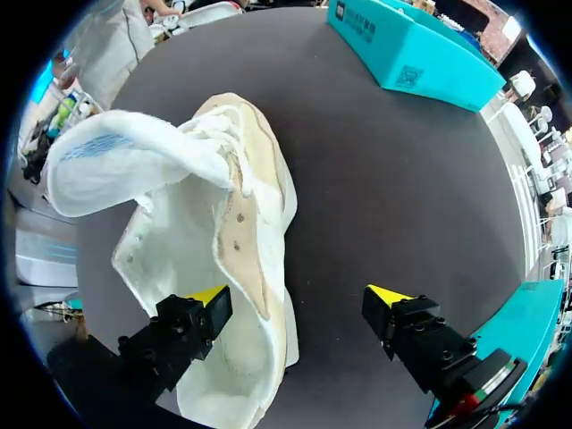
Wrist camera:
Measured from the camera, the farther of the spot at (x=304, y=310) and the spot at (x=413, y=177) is the spot at (x=413, y=177).
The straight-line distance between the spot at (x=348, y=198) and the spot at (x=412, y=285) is 12.1 cm.
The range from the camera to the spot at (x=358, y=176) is 19.5 cm.
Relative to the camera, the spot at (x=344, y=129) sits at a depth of 20.8 cm.
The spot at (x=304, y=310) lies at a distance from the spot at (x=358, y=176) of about 15.1 cm.
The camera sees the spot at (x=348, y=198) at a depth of 19.0 cm.
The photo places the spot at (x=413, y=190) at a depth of 19.3 cm.
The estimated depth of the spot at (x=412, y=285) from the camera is 17.1 cm.
